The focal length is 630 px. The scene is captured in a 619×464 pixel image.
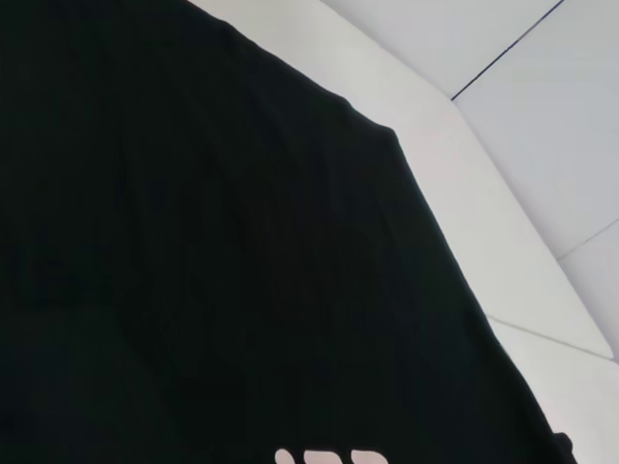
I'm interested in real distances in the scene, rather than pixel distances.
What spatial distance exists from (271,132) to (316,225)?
0.100m

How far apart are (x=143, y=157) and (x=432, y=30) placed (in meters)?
0.811

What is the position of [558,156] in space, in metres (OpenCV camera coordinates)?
(0.409, -0.124, 1.047)

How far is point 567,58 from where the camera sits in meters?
1.072

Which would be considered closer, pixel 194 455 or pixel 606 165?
pixel 194 455

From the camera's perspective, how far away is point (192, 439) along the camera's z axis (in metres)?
0.289

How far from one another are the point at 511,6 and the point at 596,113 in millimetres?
236

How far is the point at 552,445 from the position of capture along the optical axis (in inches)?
20.58

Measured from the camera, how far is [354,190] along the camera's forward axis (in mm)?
603

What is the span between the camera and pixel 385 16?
1.040m

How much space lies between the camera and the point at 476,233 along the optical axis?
807 millimetres

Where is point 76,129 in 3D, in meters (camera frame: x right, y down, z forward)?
(-0.136, -0.060, 0.369)

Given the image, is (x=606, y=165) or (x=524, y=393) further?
(x=606, y=165)

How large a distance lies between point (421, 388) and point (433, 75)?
0.811 meters

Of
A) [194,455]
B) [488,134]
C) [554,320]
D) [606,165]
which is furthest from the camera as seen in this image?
[488,134]

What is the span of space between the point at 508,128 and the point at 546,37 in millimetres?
167

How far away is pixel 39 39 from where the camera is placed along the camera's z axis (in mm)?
398

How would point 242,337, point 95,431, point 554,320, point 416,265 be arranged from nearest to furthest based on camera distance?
1. point 95,431
2. point 242,337
3. point 416,265
4. point 554,320

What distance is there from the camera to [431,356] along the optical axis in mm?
508

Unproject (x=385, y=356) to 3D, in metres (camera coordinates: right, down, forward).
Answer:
(0.056, 0.090, 0.459)

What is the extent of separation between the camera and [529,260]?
894 millimetres

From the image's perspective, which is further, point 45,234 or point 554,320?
point 554,320

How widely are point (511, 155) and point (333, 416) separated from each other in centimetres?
84.3
